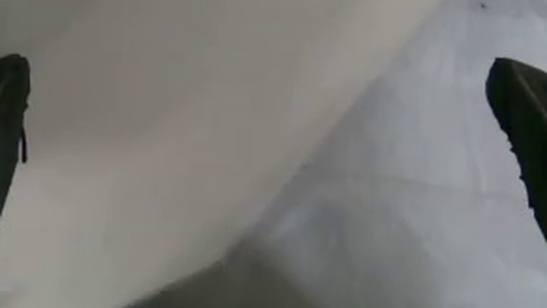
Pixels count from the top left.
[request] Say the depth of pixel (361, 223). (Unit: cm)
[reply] 69.6
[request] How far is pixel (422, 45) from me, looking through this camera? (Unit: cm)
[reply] 68.6
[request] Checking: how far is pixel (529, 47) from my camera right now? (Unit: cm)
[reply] 66.5
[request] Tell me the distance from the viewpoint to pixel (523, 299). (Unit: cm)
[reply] 66.3
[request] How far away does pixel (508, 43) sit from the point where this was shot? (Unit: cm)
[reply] 67.0
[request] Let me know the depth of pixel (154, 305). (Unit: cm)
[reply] 75.4
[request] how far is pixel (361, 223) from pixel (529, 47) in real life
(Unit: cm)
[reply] 26.0
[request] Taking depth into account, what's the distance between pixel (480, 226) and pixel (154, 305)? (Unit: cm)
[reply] 38.6
